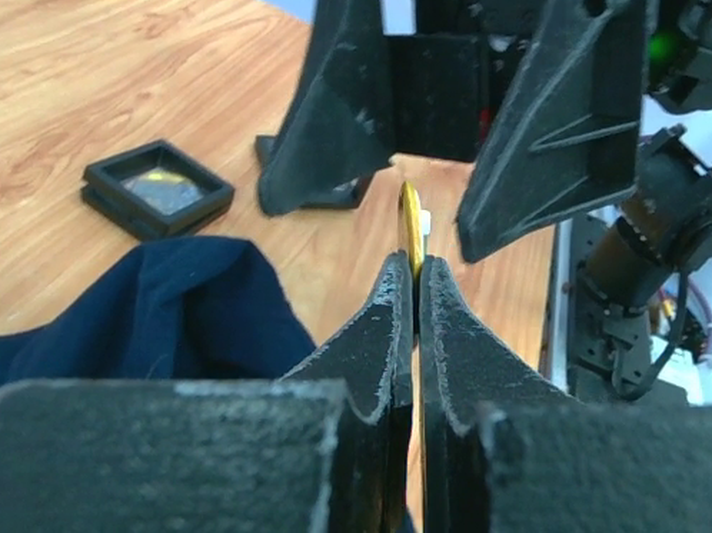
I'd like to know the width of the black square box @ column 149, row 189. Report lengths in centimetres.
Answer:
roughly 7 cm
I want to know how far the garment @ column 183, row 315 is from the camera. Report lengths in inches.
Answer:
The camera is 10 in from the garment @ column 183, row 315.
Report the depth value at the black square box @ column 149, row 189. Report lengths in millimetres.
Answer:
I'd estimate 406 mm.
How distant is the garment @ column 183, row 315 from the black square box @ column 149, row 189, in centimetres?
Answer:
The distance is about 17 cm.
